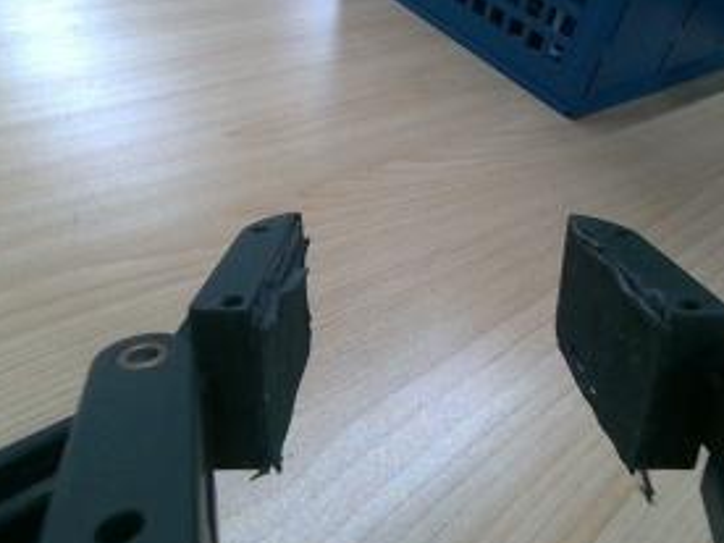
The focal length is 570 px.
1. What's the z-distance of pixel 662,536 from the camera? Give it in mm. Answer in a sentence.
The camera is separated from pixel 662,536 by 174 mm.
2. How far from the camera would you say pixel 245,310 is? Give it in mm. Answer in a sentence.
The camera is separated from pixel 245,310 by 77 mm.
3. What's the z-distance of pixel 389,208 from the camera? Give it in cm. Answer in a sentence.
Relative to the camera, pixel 389,208 sits at a depth of 26.5 cm.
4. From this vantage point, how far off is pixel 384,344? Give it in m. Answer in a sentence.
Seen from the camera, pixel 384,344 lies at a depth of 0.212 m.
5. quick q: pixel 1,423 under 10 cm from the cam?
No
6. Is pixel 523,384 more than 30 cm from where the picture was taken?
No
